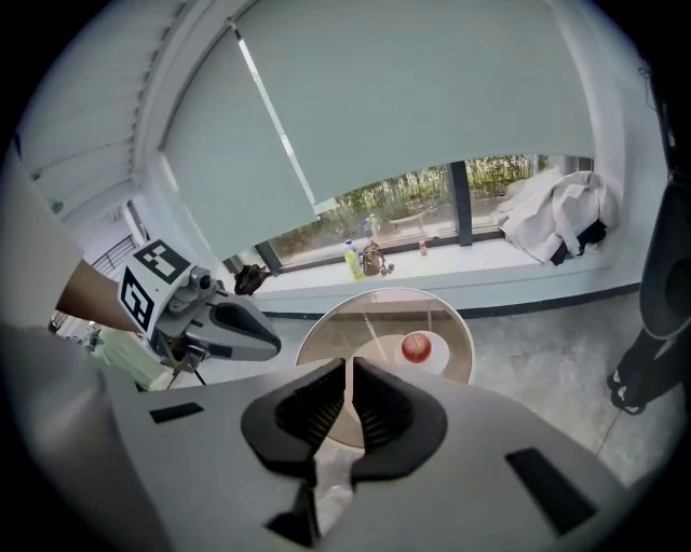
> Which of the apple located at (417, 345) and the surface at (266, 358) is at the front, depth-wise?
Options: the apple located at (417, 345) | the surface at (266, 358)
the surface at (266, 358)
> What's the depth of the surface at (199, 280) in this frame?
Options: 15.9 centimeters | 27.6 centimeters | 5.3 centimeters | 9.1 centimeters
15.9 centimeters
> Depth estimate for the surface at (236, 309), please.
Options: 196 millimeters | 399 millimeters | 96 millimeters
196 millimeters
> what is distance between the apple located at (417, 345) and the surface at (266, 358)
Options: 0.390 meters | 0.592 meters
0.390 meters
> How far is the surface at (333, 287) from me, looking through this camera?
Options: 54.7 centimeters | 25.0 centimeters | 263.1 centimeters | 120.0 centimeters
120.0 centimeters
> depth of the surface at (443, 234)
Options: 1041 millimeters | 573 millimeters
1041 millimeters
